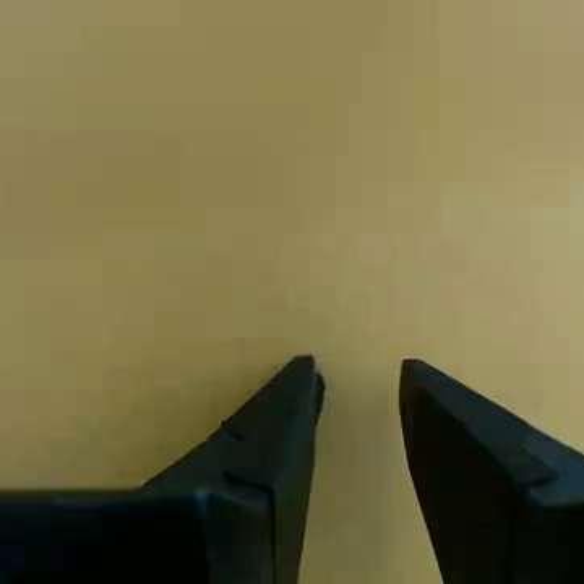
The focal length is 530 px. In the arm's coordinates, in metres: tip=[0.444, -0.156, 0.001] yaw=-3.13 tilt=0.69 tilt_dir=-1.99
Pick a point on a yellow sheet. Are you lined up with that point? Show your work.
Yellow sheet: at (141, 195)
Where the gripper would land if lowered vertically: (362, 388)
Error right in the image ≈ -0.048 m
Error up in the image ≈ 0.038 m
Image right, in the arm's axes = (cos(yaw), sin(yaw)) = (cos(-3.13), sin(-3.13)) = (-1.000, -0.012)
Image up, in the arm's axes = (-sin(yaw), cos(yaw)) = (0.012, -1.000)
Move = error right * image right + error up * image up = -0.048 * (-1.000, -0.012) + 0.038 * (0.012, -1.000) = (0.048, -0.037) m
Target = tip + move = (0.444, -0.156) + (0.048, -0.037) = (0.492, -0.193) m
Length of the move = sqrt(0.048^2 + (-0.037)^2) = 0.061 m
Lined up (within 0.02 m)? 0.061 >= 0.02, so no
